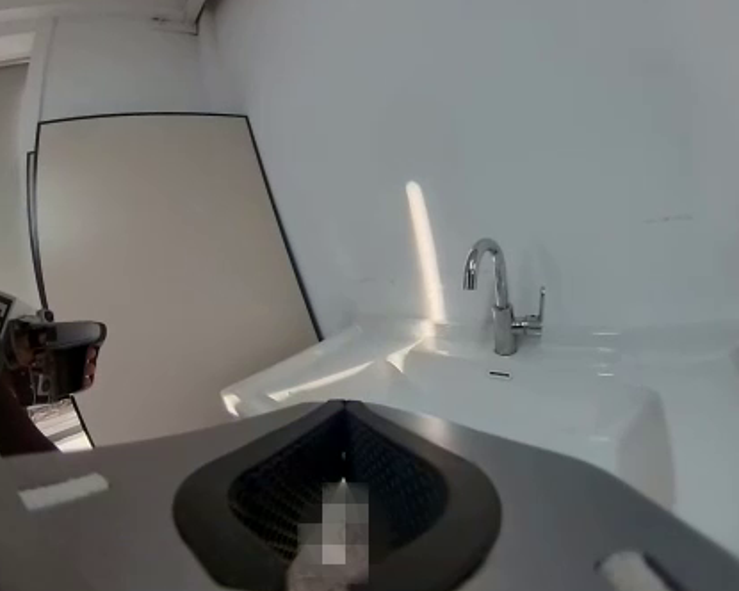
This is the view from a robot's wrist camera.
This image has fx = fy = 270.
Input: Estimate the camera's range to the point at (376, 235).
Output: 31.7 in
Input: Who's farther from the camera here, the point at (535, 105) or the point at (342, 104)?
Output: The point at (342, 104)
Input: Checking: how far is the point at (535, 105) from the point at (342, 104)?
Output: 22.3 in
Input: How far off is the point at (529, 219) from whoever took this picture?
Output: 20.6 in
